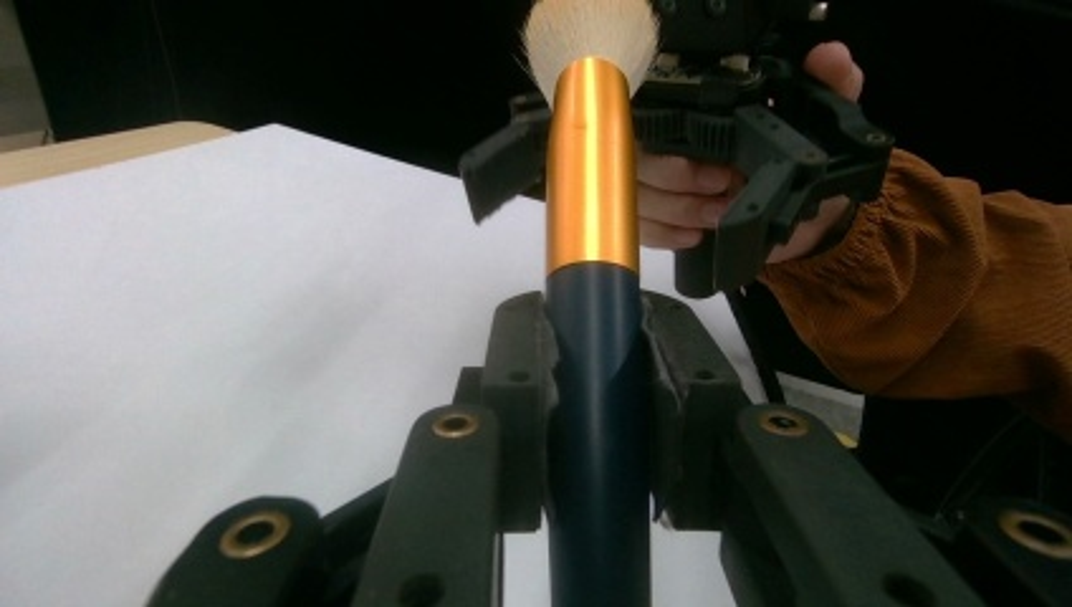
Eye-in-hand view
If a waterline drawn on the image rose steadily from its bottom edge, which of the gold ferrule at 592,233 or the brush at 590,39 would it reach last?
(1) the gold ferrule
(2) the brush
2
Which of the gold ferrule at 592,233 or the brush at 590,39 survives longer if the picture is cropped upward from its bottom?
(1) the gold ferrule
(2) the brush
2
